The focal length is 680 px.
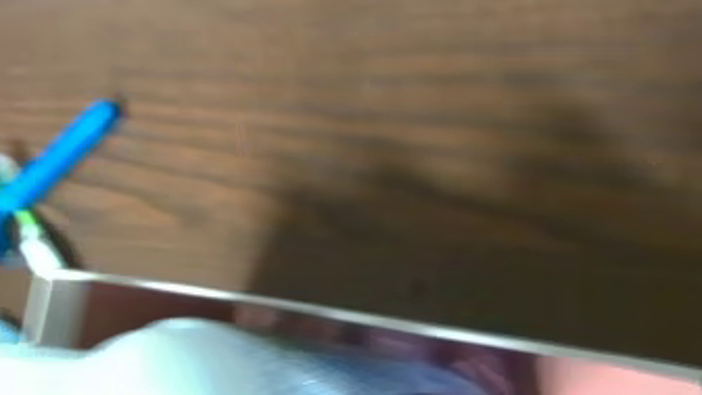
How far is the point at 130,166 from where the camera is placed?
13.70 inches

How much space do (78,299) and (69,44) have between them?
0.237 meters

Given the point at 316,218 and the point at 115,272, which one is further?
the point at 115,272

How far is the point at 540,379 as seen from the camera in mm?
211

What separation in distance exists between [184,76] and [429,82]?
0.136m

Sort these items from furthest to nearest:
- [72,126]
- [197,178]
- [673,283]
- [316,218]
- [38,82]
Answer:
1. [38,82]
2. [72,126]
3. [197,178]
4. [316,218]
5. [673,283]

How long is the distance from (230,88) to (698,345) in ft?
0.734

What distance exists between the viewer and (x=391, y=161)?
26.4 cm

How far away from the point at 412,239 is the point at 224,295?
0.084m

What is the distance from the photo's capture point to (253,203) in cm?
29.7

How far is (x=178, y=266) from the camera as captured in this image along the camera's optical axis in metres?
0.313

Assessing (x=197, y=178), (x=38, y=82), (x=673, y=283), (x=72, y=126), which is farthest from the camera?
(x=38, y=82)

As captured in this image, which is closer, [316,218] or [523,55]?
[523,55]

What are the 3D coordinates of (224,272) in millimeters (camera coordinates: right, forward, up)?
(-55, 296, -33)

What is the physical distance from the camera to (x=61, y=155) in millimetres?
362

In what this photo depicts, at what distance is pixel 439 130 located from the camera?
0.255 m

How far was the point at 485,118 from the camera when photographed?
246mm

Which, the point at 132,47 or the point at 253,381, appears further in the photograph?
the point at 132,47

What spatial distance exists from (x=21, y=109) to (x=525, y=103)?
31.2cm

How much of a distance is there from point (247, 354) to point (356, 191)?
0.138 metres

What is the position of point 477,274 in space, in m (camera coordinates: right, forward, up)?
(0.044, 0.233, -0.027)

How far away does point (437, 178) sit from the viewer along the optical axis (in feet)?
0.823

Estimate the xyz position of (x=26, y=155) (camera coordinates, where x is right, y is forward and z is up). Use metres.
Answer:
(-0.189, 0.401, 0.024)
